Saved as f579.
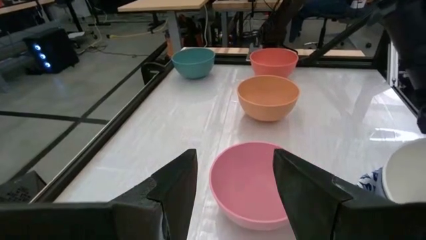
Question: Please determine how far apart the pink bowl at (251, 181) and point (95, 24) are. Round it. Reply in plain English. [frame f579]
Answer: That's roughly 430 cm.

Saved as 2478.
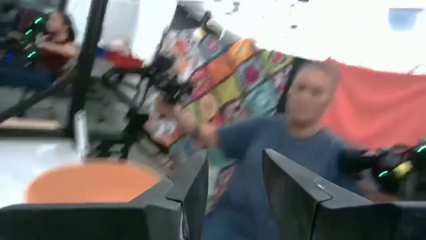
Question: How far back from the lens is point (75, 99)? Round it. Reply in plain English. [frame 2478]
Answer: The depth is 71 cm.

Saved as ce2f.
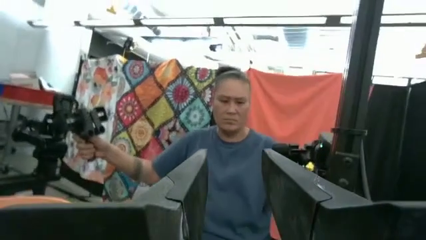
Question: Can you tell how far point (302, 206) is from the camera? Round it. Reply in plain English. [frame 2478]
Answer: Point (302, 206) sits about 7 cm away.

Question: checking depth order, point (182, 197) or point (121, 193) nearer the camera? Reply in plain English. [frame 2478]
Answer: Point (182, 197) is closer to the camera.

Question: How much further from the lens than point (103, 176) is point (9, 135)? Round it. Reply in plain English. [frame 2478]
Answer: Point (9, 135) sits 29 cm further back.

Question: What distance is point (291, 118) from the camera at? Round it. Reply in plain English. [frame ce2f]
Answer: That's 99 cm.

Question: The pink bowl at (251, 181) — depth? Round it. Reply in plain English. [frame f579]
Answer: 36 cm.

